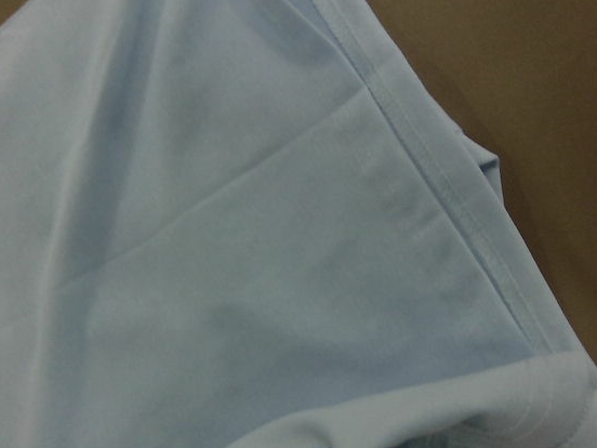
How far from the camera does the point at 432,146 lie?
0.212 meters

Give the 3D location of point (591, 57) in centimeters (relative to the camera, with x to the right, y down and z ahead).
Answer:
(11.9, -6.7, 20.1)

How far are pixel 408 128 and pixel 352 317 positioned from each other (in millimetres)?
86

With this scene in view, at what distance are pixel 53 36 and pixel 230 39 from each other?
0.318ft

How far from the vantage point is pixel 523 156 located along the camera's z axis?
0.206 m

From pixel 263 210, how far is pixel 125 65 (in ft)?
0.326

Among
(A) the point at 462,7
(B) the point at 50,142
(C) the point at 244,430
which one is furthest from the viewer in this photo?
(B) the point at 50,142

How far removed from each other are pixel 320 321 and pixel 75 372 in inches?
5.04

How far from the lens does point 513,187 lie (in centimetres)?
20.7

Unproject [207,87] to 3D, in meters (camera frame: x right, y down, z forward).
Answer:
(-0.043, -0.065, 0.234)

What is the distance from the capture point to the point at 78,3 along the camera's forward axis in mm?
247

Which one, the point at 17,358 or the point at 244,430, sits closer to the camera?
the point at 244,430

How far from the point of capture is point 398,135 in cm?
21.5

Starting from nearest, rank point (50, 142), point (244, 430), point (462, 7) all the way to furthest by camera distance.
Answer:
1. point (462, 7)
2. point (244, 430)
3. point (50, 142)

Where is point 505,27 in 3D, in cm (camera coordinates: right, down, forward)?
(8.7, -8.2, 20.7)

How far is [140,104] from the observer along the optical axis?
24.2 cm

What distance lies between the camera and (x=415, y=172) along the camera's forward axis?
0.213 m

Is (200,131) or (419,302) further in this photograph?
(200,131)

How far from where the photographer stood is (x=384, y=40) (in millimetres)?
216

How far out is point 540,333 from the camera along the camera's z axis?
0.669 ft

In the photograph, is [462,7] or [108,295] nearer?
[462,7]

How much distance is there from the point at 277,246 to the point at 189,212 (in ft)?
0.150

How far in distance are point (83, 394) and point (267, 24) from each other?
20.0 centimetres
